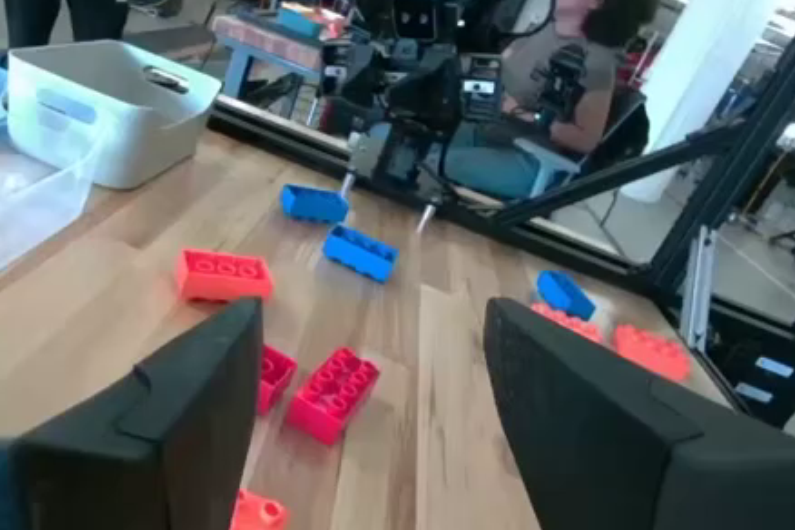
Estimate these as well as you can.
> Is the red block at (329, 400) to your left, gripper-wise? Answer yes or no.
Yes
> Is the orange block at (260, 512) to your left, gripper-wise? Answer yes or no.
Yes
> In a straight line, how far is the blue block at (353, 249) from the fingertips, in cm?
42.3
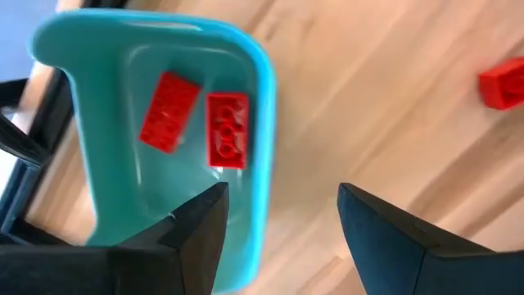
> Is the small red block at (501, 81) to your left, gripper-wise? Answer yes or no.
No
